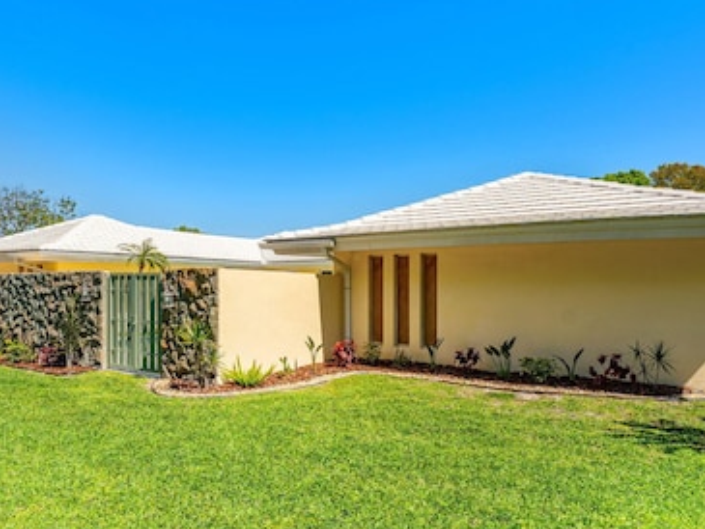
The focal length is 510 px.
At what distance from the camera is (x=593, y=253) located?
1103cm

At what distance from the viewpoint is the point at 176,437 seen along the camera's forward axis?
673 centimetres

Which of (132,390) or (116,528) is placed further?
(132,390)

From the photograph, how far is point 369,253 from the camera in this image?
12986mm

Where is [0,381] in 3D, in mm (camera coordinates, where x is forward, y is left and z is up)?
(10148, 7429, -2475)

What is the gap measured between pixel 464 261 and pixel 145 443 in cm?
805

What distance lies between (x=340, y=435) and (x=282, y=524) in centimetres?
259

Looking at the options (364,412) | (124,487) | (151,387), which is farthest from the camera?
(151,387)

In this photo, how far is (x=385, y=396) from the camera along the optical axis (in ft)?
30.3

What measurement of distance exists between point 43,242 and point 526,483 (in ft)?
65.1

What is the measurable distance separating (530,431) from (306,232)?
23.2 ft

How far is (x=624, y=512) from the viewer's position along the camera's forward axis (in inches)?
189

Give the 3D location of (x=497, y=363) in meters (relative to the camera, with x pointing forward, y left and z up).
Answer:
(11.74, -3.15, -2.22)

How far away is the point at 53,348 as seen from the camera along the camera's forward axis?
12.2 metres

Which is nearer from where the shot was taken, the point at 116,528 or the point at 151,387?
the point at 116,528

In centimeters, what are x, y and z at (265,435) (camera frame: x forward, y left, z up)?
(686, 120, -232)

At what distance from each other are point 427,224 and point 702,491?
6611 millimetres

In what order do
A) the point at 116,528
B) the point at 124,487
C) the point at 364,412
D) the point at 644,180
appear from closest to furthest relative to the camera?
the point at 116,528 → the point at 124,487 → the point at 364,412 → the point at 644,180

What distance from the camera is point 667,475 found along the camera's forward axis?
5.76 metres

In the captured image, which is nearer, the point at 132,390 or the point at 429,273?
the point at 132,390

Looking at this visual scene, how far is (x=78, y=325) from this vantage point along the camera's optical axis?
11.8 metres

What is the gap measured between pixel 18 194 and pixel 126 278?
41.5 m

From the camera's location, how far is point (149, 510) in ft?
14.9
